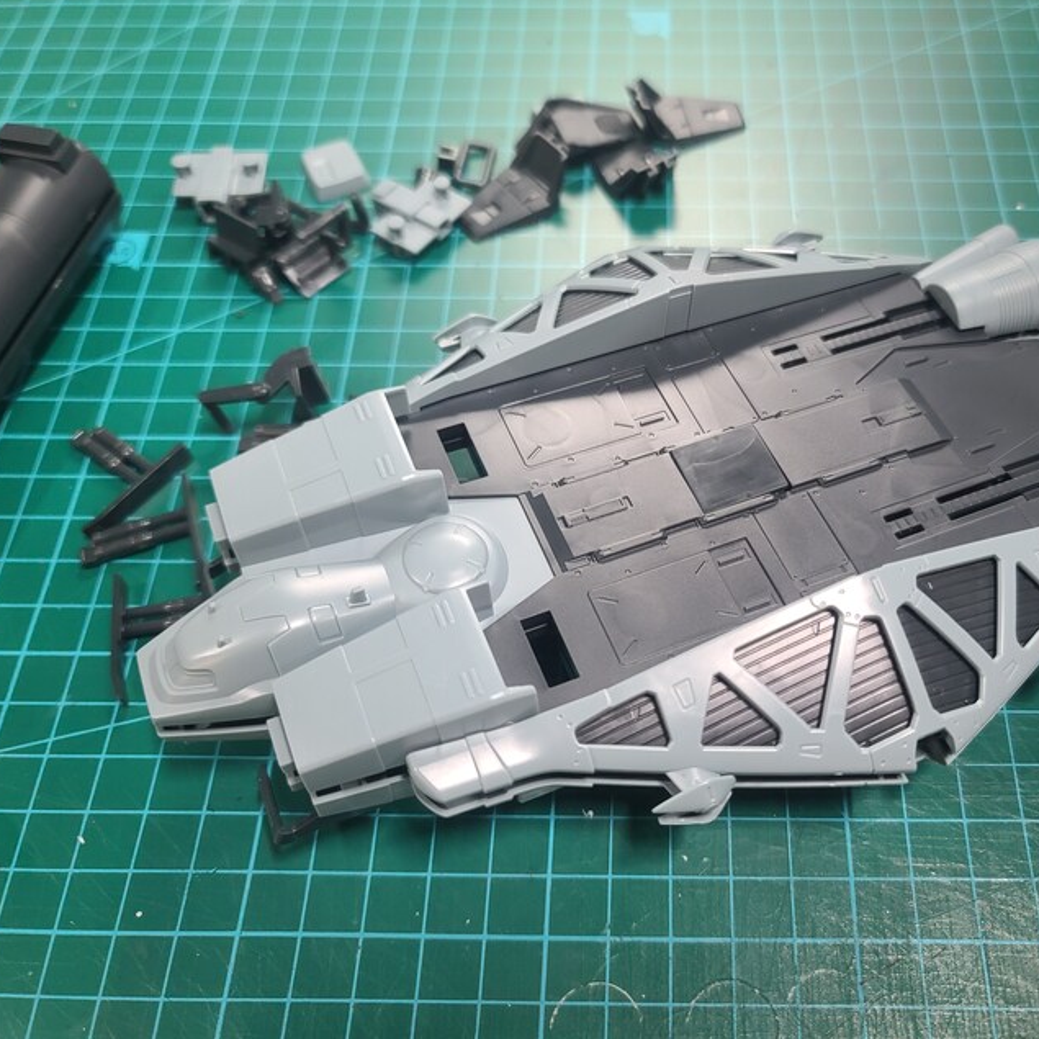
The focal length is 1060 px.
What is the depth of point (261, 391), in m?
0.216
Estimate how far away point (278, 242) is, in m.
0.241
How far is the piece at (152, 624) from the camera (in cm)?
19.6
